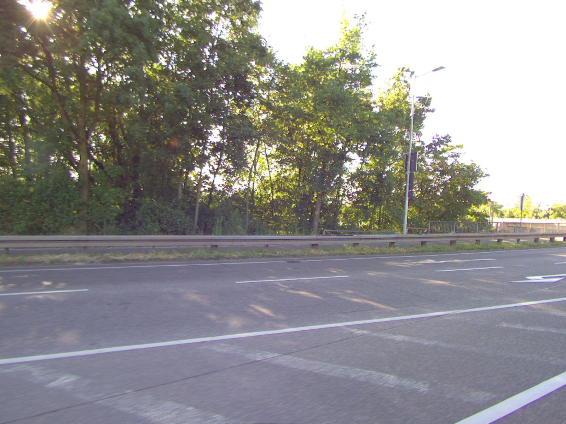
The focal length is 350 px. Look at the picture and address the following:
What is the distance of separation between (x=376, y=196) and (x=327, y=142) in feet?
16.5

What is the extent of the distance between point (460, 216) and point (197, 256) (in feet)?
71.3

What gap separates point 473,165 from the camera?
2174 centimetres

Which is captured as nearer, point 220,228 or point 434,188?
point 220,228

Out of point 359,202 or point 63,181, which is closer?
point 63,181

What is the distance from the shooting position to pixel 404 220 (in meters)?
20.8

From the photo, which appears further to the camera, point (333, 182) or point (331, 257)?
point (333, 182)

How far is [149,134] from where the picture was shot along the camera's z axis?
36.9ft

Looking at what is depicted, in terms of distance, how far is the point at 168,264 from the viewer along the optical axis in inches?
396

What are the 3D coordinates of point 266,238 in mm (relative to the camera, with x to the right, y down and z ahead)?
(-611, 915, 12409)

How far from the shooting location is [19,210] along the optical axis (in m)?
12.4

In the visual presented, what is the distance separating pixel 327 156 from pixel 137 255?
994 centimetres

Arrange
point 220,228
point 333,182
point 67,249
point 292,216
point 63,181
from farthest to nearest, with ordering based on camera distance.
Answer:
1. point 292,216
2. point 333,182
3. point 220,228
4. point 63,181
5. point 67,249

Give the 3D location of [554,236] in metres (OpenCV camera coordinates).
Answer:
(19.27, 1.67, 25.53)

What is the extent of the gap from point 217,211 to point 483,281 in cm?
1147

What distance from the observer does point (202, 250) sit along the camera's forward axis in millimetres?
11429

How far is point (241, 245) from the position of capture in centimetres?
1423

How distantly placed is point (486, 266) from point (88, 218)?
46.9 feet

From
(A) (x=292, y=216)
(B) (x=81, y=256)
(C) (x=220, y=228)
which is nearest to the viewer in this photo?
(B) (x=81, y=256)

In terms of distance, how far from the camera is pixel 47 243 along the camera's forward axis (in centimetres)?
966

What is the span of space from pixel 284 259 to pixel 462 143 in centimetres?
1887

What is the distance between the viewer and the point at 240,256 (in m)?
11.6

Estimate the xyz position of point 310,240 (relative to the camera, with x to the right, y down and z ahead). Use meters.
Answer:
(1.03, 1.04, 13.19)
